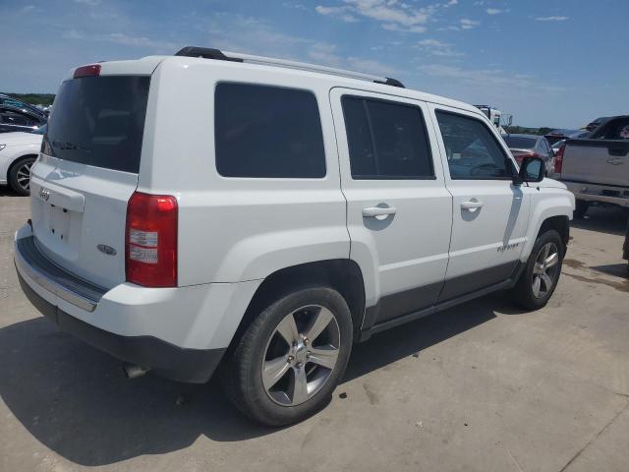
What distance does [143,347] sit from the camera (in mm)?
2236

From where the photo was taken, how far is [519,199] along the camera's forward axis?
4125mm

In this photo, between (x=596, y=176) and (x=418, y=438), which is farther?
(x=596, y=176)

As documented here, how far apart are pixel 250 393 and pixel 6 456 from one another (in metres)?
1.22

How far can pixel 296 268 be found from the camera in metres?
2.67

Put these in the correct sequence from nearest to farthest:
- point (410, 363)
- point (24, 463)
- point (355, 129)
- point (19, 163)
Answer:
point (24, 463) → point (355, 129) → point (410, 363) → point (19, 163)

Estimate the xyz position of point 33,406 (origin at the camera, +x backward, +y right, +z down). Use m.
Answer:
(-2.88, -1.61, 0.98)

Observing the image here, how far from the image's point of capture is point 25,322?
3.97 metres

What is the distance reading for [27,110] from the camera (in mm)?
11453

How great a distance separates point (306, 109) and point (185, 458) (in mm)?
1914

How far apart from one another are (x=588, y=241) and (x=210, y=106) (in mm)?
7785

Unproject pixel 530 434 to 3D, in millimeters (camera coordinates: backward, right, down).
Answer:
(-2881, 1236, 1135)

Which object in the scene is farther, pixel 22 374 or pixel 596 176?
pixel 596 176

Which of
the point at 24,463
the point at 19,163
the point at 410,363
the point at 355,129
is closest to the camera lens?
the point at 24,463

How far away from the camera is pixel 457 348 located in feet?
13.0

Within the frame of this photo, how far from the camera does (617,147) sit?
28.2 feet

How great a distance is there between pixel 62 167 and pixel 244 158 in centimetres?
110

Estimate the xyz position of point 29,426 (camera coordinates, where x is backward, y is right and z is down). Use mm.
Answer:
(-2711, -1534, 1026)

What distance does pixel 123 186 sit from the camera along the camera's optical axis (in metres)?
2.30

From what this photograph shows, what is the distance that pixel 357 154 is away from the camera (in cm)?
294

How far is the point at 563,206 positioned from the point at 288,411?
340 cm

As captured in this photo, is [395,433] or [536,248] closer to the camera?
[395,433]

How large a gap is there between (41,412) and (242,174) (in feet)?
5.92
